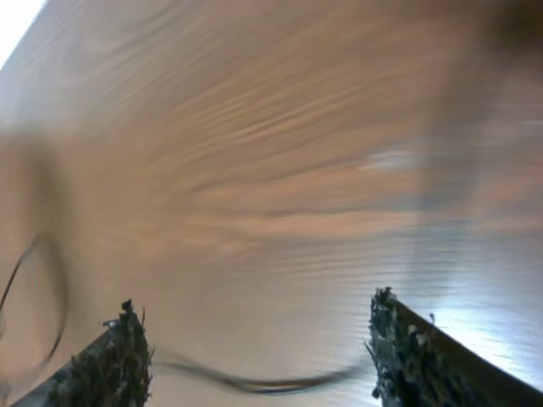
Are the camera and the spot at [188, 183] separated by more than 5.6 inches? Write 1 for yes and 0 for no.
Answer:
1
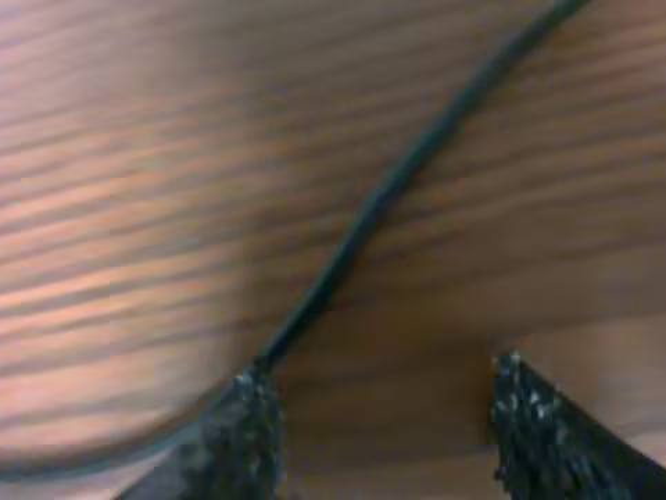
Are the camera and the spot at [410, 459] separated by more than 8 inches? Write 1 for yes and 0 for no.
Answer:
0
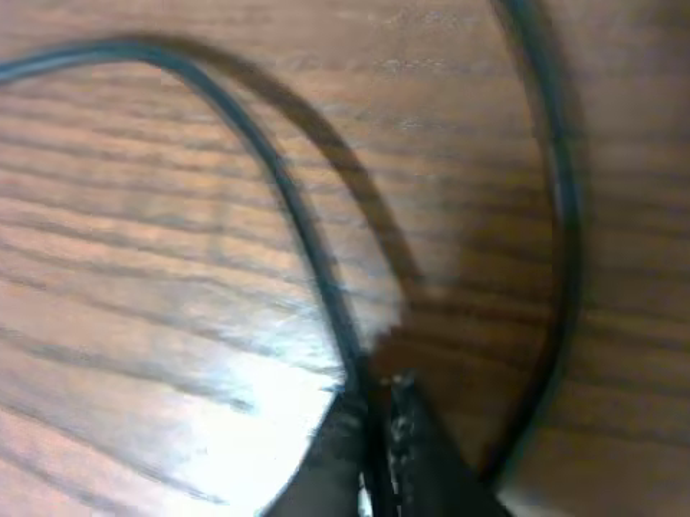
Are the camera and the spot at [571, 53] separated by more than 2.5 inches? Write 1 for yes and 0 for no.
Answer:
1
